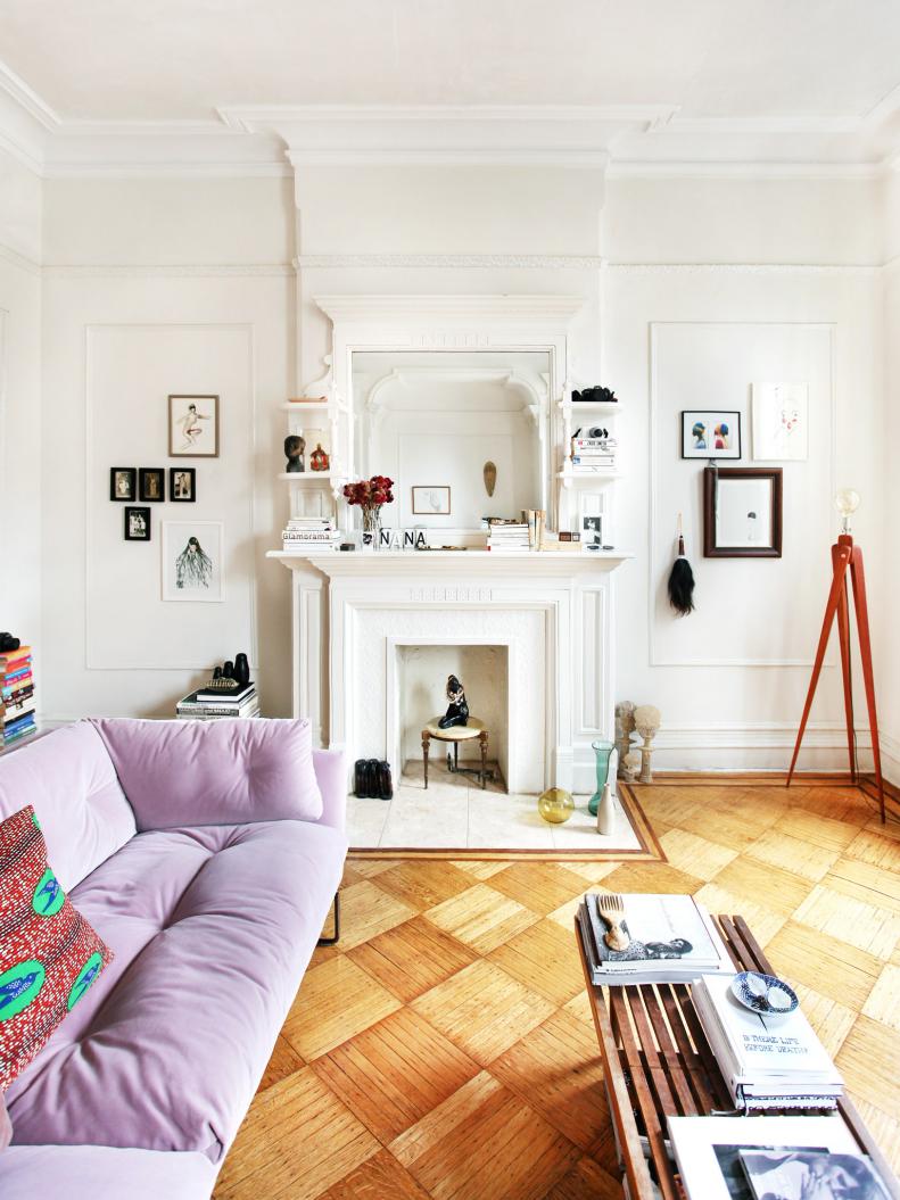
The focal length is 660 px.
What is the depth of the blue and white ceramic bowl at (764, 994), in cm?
121.7
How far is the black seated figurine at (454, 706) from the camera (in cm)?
334.2
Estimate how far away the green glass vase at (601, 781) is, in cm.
301.8
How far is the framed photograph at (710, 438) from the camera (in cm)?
346.1
